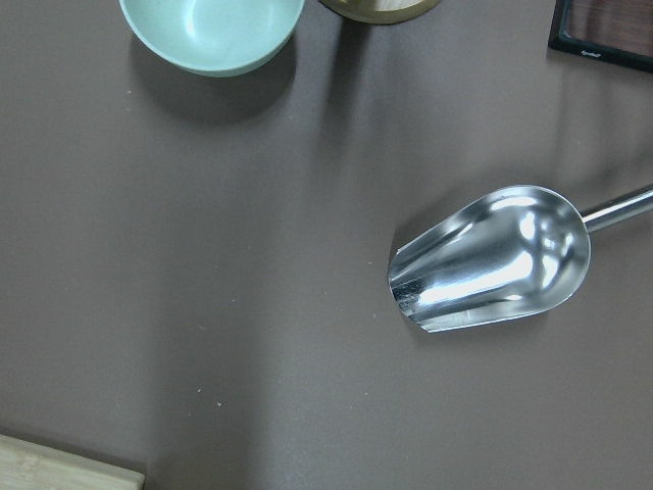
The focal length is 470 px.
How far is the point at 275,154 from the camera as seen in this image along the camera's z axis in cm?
38.4

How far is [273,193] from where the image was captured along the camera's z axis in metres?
0.383

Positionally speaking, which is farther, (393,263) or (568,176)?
(568,176)

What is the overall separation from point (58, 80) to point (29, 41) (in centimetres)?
4.0

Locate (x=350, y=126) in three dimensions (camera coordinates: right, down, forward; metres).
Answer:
(0.019, -0.097, 0.388)

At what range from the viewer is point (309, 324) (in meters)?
0.381

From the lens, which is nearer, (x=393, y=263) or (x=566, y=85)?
(x=393, y=263)

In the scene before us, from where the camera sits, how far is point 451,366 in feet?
1.260

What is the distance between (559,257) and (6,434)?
17.65 inches

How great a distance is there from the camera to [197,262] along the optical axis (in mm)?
379

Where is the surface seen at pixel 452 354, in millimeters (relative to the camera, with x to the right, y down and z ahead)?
(102, 91, 385)

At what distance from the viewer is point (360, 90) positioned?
389 millimetres

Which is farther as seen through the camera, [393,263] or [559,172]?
[559,172]

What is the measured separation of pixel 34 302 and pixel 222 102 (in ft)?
0.717

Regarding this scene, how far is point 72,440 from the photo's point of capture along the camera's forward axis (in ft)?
1.213

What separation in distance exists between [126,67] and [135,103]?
0.030 meters

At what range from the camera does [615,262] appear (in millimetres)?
391

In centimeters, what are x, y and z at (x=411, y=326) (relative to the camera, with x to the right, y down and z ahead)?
(6.8, 6.7, 38.4)

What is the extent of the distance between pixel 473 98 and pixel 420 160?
0.069 m

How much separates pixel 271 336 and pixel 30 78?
0.934 feet

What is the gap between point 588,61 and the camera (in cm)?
39.8
